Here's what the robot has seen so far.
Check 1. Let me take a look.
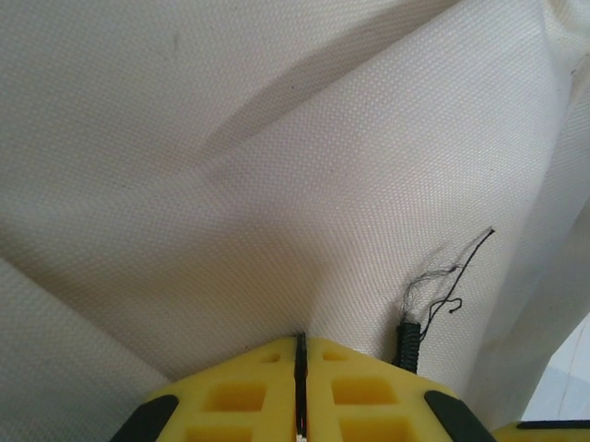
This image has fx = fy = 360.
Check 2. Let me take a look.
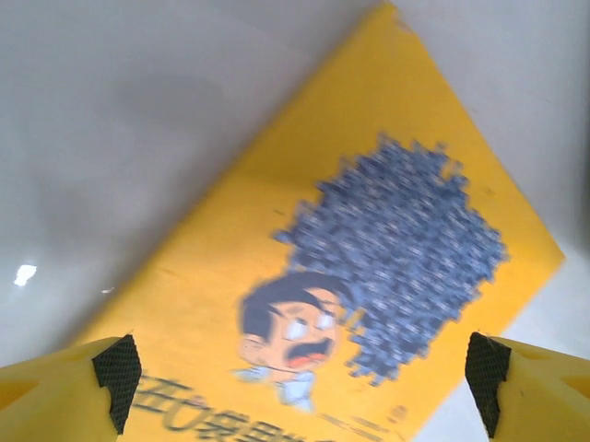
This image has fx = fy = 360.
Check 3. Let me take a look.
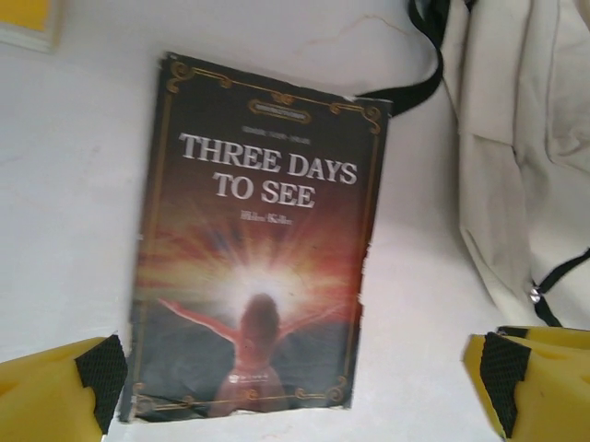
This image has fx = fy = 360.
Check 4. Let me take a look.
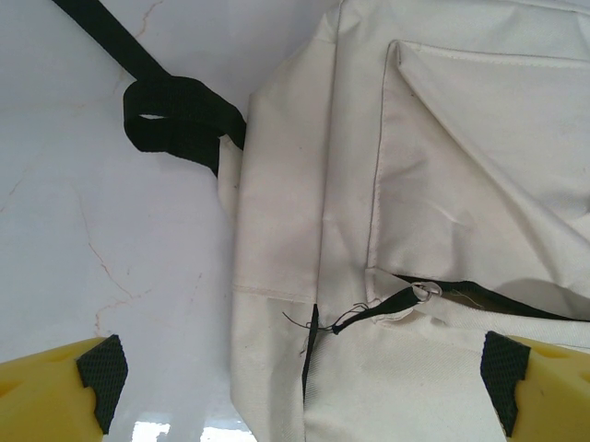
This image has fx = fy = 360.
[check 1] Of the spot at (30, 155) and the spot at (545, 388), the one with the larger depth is the spot at (545, 388).
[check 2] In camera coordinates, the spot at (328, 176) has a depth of 13cm.
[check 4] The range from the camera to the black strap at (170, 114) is 21cm.
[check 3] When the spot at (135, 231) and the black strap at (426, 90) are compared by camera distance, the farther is the black strap at (426, 90).
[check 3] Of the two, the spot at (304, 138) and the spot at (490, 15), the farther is the spot at (490, 15).
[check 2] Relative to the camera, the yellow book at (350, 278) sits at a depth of 14cm.
